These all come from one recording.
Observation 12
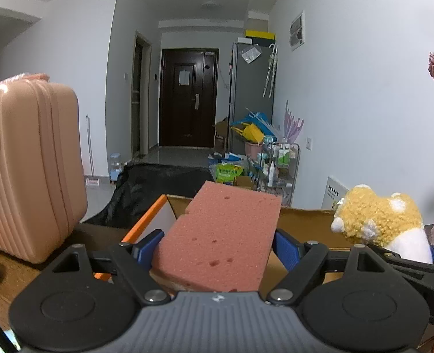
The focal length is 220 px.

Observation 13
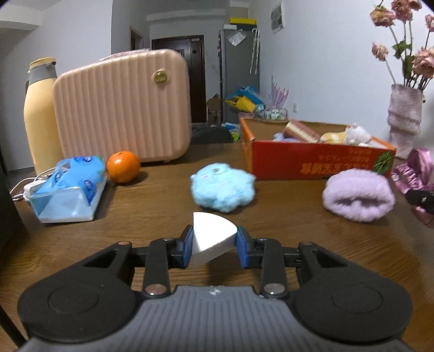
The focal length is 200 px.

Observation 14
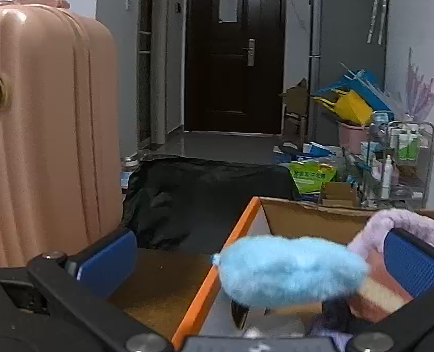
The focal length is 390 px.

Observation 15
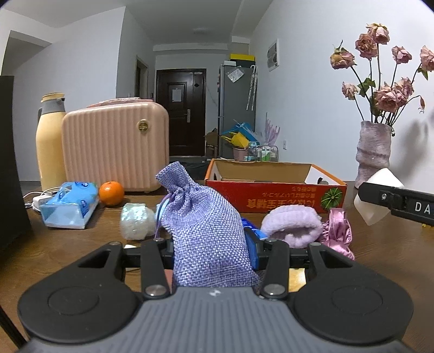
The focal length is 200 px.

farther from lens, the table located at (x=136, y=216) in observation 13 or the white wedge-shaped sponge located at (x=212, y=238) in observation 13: The table
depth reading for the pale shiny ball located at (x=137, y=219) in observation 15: 11.6 in
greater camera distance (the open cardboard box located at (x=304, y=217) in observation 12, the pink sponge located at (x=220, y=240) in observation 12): The open cardboard box
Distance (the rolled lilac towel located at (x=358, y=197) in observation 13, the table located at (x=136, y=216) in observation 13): 11.6 in
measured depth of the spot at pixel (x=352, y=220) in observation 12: 6.4 in
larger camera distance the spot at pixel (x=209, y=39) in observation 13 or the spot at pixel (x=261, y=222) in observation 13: The spot at pixel (x=209, y=39) in observation 13
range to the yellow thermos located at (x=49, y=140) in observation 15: 17.4 in
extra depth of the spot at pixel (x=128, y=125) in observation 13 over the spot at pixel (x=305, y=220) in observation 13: 4.9 in
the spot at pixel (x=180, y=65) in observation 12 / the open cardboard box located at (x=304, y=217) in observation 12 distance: 177.0 in
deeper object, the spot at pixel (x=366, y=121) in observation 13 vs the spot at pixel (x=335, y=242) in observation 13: The spot at pixel (x=366, y=121) in observation 13
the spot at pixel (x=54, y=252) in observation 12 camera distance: 9.2 in
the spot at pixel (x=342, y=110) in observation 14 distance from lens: 93.8 in
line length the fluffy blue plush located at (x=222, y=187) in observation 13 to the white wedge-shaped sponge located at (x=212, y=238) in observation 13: 4.9 in
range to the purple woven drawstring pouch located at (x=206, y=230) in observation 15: 4.5 in
